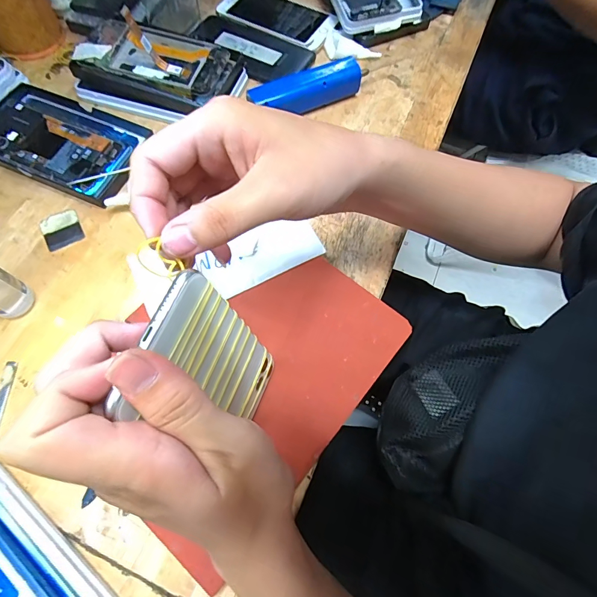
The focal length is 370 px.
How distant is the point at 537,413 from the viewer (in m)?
0.29

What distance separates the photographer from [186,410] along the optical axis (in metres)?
0.15

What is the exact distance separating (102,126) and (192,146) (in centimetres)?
30.7

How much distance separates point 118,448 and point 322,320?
20.9 cm

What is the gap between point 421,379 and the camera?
0.38 metres

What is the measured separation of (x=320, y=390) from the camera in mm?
302

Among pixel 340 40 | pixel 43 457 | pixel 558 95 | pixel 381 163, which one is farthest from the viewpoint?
pixel 558 95

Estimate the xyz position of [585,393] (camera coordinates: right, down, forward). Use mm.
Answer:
(199, 66, 254)

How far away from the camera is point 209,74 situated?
40.1 cm

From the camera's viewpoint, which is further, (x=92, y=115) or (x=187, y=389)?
(x=92, y=115)

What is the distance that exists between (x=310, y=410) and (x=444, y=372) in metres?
0.16

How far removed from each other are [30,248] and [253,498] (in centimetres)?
33.9

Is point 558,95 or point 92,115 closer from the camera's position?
point 92,115

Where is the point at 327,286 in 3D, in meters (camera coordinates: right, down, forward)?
(0.027, -0.011, 0.336)

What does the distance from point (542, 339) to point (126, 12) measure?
485 millimetres

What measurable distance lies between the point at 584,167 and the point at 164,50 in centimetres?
88.5

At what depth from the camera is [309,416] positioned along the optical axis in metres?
0.29

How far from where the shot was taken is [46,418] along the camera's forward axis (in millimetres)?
133

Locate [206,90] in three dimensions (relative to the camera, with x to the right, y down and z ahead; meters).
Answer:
(-0.099, -0.225, 0.397)

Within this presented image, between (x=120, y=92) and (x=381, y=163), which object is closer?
(x=381, y=163)

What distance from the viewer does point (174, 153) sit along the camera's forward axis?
184 millimetres

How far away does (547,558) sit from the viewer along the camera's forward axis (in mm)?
223

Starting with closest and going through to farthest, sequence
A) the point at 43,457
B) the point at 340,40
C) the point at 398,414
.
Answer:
the point at 43,457
the point at 398,414
the point at 340,40
